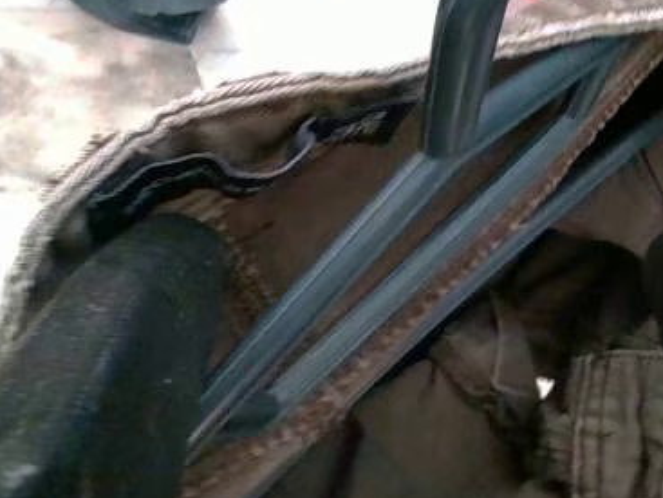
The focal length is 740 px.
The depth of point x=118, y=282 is 8 cm.
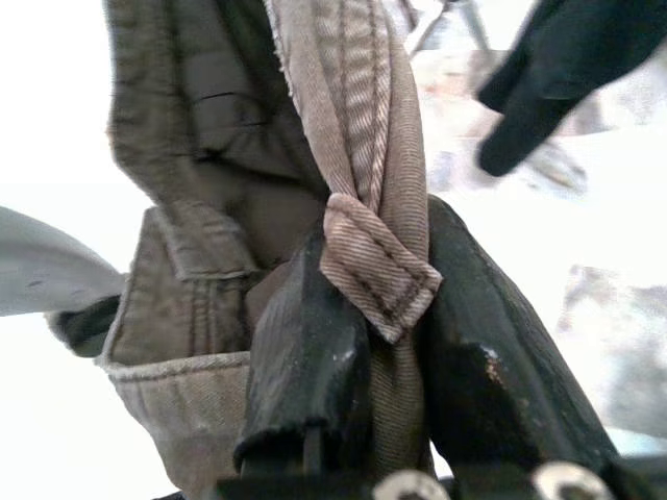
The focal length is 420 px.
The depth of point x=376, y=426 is 6 cm.
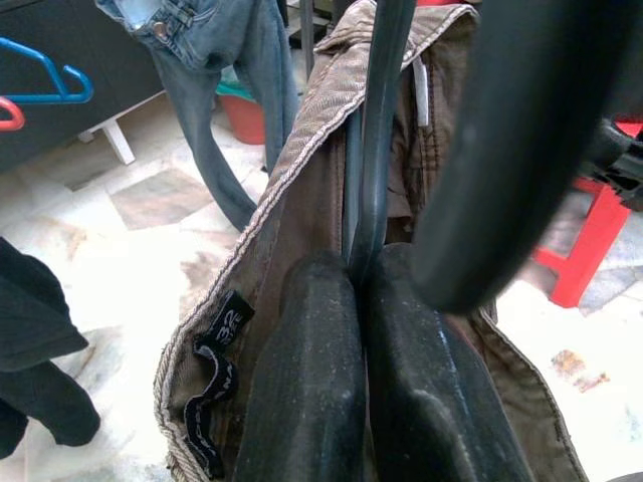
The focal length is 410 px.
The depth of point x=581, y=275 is 89 cm.
